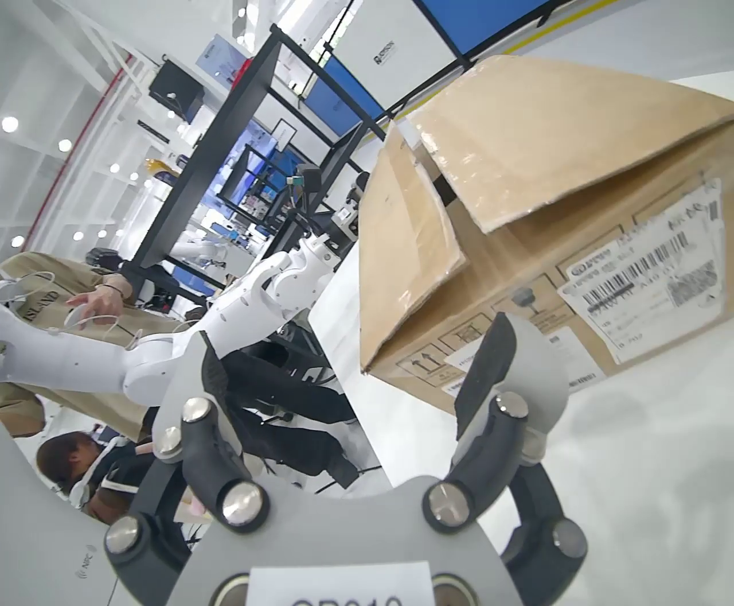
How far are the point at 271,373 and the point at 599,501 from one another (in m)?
0.894

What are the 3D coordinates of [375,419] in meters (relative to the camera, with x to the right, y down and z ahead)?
(0.029, 0.170, 0.412)

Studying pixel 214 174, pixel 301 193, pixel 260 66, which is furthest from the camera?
pixel 214 174

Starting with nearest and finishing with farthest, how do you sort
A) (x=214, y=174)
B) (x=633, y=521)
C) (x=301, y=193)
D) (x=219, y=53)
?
(x=633, y=521), (x=301, y=193), (x=214, y=174), (x=219, y=53)

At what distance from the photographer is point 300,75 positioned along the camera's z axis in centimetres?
365.5

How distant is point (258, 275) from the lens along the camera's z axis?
49.3 cm

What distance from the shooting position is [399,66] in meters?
2.856

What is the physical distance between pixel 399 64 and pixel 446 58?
57.9cm

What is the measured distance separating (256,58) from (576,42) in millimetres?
1852

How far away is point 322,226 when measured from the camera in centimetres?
47.2

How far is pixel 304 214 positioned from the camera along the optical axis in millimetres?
469

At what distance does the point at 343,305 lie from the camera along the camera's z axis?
674 millimetres

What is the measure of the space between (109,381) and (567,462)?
0.647 m

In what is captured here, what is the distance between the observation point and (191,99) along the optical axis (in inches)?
136.04

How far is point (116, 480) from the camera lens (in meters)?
0.902

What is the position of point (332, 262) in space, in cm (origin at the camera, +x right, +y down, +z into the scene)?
(-4.1, -7.0, 48.5)

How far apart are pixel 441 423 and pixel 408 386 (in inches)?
4.91

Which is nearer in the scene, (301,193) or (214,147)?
(301,193)

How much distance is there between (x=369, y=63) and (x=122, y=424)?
154.91 inches

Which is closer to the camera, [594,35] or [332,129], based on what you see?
[594,35]

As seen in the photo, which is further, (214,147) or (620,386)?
(214,147)

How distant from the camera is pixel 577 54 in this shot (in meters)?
1.339

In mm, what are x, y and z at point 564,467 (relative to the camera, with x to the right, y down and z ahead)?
(174, 134, 222)
